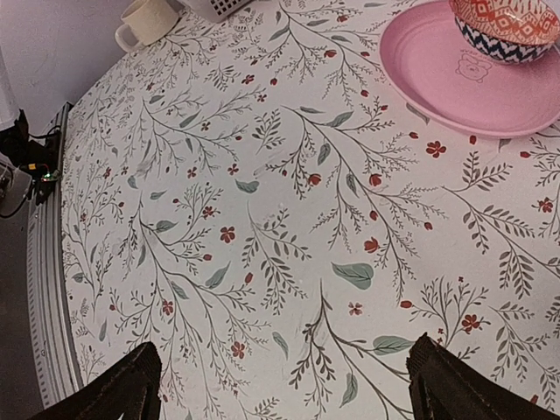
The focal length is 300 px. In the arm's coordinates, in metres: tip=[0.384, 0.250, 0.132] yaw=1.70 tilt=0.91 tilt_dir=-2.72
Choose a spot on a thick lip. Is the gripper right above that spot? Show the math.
Thick lip: pixel (486, 133)
Where the gripper would land: (344, 342)
Error right in the image ≈ 0.133 m
Error up in the image ≈ 0.135 m
Image right, in the arm's axes = (cos(yaw), sin(yaw)) = (cos(1.70), sin(1.70)) = (-0.129, 0.992)
Image up, in the arm's axes = (-sin(yaw), cos(yaw)) = (-0.992, -0.129)
Move = error right × image right + error up × image up = 0.133 × (-0.129, 0.992) + 0.135 × (-0.992, -0.129) = (-0.151, 0.115) m
New position = tip + move = (0.384, 0.250) + (-0.151, 0.115) = (0.233, 0.365) m
Distance to move = √((-0.151)² + 0.115²) = 0.190 m
Lined up (within 0.02 m)? 0.190 ≥ 0.02, so no
